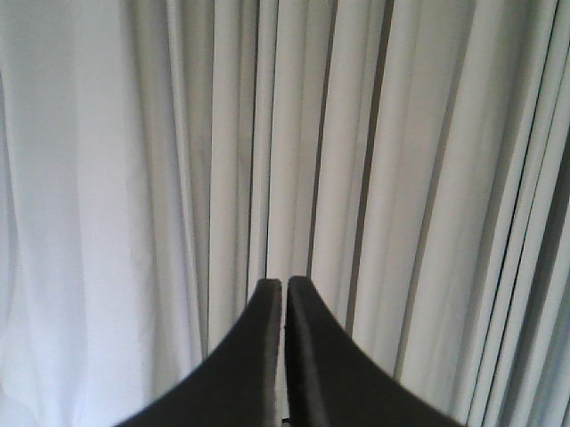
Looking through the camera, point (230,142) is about 37.2 in away.
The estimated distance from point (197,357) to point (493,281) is 27.8 in.
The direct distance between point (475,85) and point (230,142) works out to 20.0 in.
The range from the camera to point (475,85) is 34.6 in.
